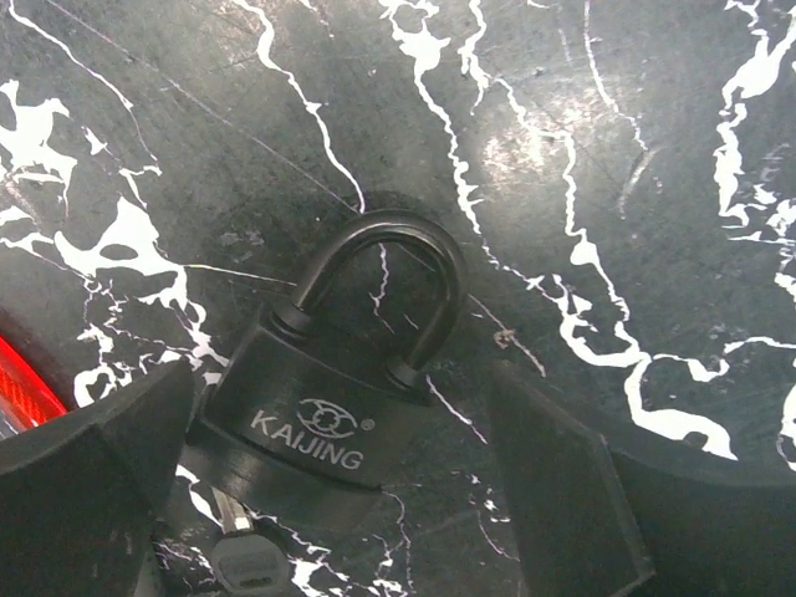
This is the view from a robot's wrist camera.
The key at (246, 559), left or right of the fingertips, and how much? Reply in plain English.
For the key at (246, 559): 1.3 in to the left.
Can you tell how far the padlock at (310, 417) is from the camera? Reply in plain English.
5.4 in or so.
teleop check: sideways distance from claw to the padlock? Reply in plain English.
For the padlock: 0.3 in to the left.
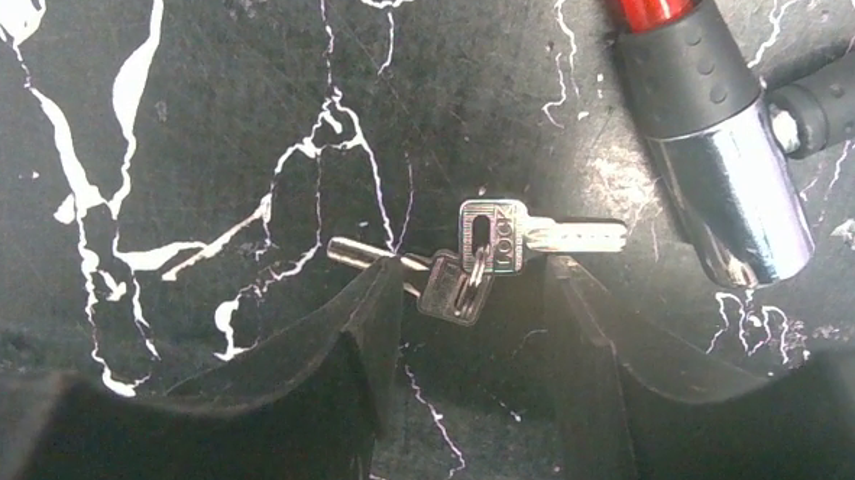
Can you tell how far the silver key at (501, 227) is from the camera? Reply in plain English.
6.0 in or so.
